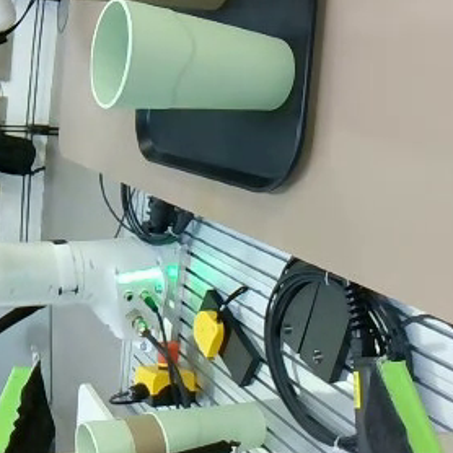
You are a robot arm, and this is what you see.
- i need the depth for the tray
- 58.8 cm.
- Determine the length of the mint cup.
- 17.6 cm.
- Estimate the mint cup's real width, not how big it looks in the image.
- 7.5 cm.
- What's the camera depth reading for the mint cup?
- 43.9 cm.
